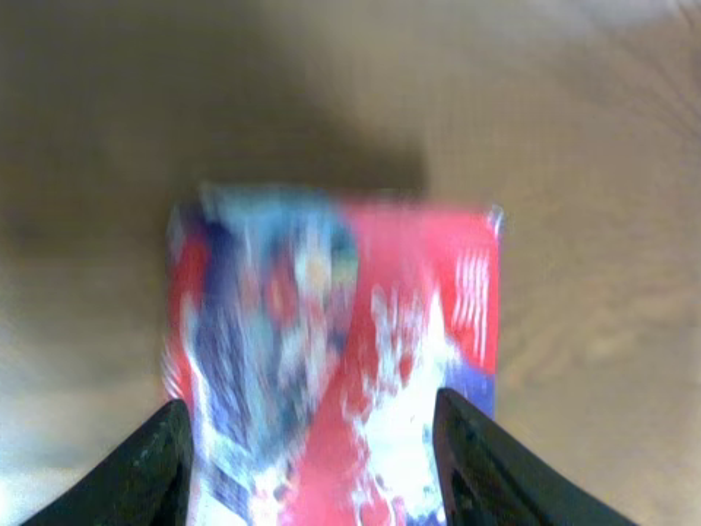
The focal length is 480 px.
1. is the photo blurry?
yes, the photo is pretty blurry.
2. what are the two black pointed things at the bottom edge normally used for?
gripping and picking things up
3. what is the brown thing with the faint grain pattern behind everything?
it looks like a wooden surface, probably a tabletop.
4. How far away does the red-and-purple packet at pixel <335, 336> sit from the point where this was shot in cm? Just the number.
14.6
